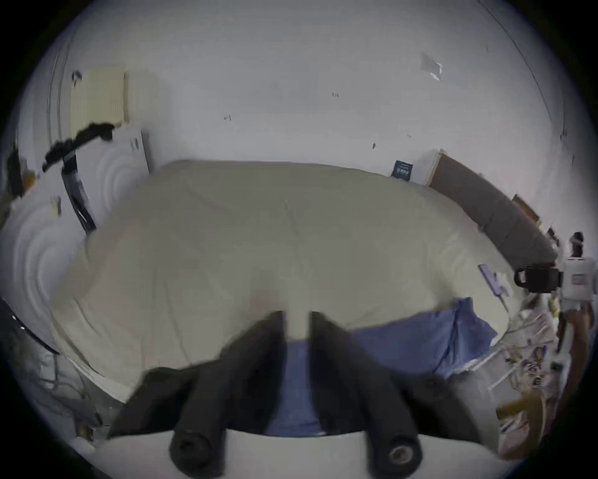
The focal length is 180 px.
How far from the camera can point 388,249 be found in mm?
509

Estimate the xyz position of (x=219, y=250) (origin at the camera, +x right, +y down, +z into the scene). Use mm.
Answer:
(-206, 27, 425)

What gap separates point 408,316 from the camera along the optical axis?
34.0 centimetres

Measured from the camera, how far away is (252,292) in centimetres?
35.4

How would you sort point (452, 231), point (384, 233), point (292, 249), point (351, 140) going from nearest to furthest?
point (292, 249), point (384, 233), point (452, 231), point (351, 140)

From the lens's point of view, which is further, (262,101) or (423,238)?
(262,101)

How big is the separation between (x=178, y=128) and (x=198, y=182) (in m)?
0.59

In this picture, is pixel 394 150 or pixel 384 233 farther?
pixel 394 150

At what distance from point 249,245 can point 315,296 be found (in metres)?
0.21

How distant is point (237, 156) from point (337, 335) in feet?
3.95

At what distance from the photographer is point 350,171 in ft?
3.29

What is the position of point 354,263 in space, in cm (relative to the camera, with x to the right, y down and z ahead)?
(14.5, 6.1, 45.0)

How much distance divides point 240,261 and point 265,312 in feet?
0.48

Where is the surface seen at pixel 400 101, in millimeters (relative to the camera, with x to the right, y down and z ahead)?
(683, -936, 816)

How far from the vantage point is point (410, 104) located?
822mm

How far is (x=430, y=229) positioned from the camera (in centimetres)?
63.7

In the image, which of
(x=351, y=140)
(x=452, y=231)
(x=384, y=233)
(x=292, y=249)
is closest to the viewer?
(x=292, y=249)

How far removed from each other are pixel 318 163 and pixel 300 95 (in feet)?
1.54

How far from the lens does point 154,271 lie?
1.135 ft

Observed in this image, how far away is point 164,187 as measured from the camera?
647 mm

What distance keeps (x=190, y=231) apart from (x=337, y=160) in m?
1.01

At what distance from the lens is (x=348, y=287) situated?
39.0cm

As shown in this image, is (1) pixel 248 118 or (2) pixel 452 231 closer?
(2) pixel 452 231
